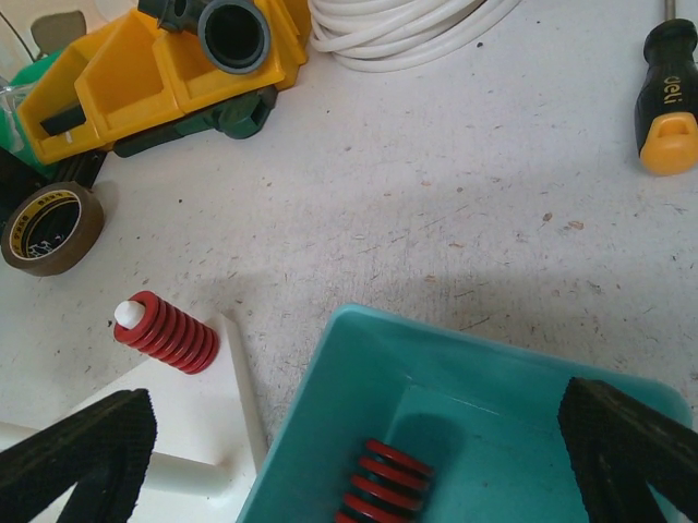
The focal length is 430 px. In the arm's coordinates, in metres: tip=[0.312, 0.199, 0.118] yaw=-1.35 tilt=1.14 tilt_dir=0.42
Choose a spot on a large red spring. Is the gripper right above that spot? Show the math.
Large red spring: at (390, 482)
Where the gripper would land: (457, 479)
Gap right in the image ≈ -0.021 m
Gap up in the image ≈ -0.003 m
Image right, in the arm's axes = (cos(yaw), sin(yaw)) = (cos(-1.35), sin(-1.35)) = (0.219, -0.976)
Image up, in the arm's axes = (-sin(yaw), cos(yaw)) = (0.976, 0.219)
Move = gap right * image right + gap up * image up = -0.021 * (0.219, -0.976) + (-0.003) * (0.976, 0.219) = (-0.008, 0.020) m
Target = tip + move = (0.312, 0.199) + (-0.008, 0.020) = (0.304, 0.219) m
Length of the move = sqrt((-0.008)^2 + 0.020^2) = 0.022 m
Lined up (within 0.02 m)? 0.022 >= 0.02, so no
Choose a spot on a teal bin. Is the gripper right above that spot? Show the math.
Teal bin: at (464, 402)
Where the gripper would land: (457, 479)
Gap right in the image ≈ 0.007 m
Gap up in the image ≈ 0.030 m
Image right, in the arm's axes = (cos(yaw), sin(yaw)) = (cos(-1.35), sin(-1.35)) = (0.219, -0.976)
Image up, in the arm's axes = (-sin(yaw), cos(yaw)) = (0.976, 0.219)
Move = gap right * image right + gap up * image up = 0.007 * (0.219, -0.976) + 0.030 * (0.976, 0.219) = (0.031, 0.000) m
Target = tip + move = (0.312, 0.199) + (0.031, 0.000) = (0.343, 0.199) m
Length of the move = sqrt(0.031^2 + 0.000^2) = 0.031 m
Lined up (within 0.02 m)? 0.031 >= 0.02, so no
